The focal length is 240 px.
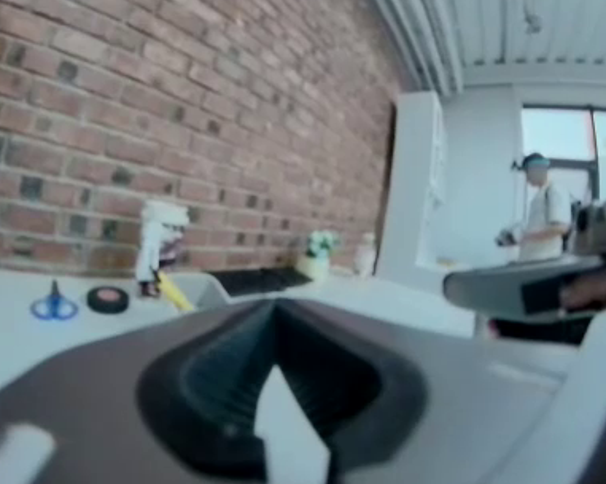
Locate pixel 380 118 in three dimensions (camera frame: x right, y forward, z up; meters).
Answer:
(0.526, 1.388, 0.768)

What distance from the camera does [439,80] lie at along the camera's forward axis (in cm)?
190.5

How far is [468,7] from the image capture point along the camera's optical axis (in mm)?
1243

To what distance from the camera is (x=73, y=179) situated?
325mm

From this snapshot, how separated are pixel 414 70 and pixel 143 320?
9.453 ft

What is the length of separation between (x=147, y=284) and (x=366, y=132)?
127.6 cm

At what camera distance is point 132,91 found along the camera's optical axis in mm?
354

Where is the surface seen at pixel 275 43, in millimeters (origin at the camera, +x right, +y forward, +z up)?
(-74, 606, 640)

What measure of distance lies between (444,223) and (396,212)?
1.223 metres

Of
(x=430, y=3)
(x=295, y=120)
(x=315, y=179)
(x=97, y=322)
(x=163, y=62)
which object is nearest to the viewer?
(x=97, y=322)

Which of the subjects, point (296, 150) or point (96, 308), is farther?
point (296, 150)

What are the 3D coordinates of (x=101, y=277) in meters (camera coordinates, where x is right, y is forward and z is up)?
(-0.421, 0.418, -0.100)

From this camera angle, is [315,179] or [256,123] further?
[315,179]

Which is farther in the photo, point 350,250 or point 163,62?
point 350,250

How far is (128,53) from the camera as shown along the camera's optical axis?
1.026 ft

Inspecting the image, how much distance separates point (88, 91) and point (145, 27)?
0.198 metres

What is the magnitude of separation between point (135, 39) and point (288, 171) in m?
0.604

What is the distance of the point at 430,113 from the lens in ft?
4.416

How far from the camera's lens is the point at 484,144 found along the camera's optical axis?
2120 mm

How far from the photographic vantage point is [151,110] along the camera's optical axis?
400mm

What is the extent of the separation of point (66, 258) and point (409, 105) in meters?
1.878

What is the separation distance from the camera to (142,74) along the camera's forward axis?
35.4cm

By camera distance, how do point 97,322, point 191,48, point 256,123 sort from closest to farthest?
point 97,322, point 191,48, point 256,123
